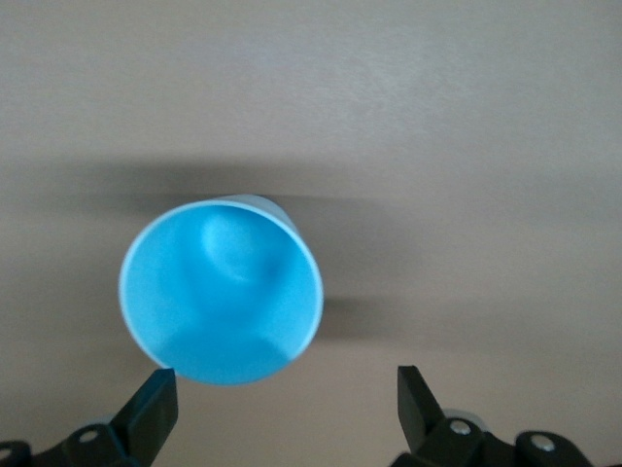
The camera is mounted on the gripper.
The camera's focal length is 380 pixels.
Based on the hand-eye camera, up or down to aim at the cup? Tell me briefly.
The answer is up.
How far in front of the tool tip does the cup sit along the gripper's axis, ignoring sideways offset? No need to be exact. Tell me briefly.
Roughly 5 cm ahead of the tips.
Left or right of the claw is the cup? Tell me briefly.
Left, judging by the image.
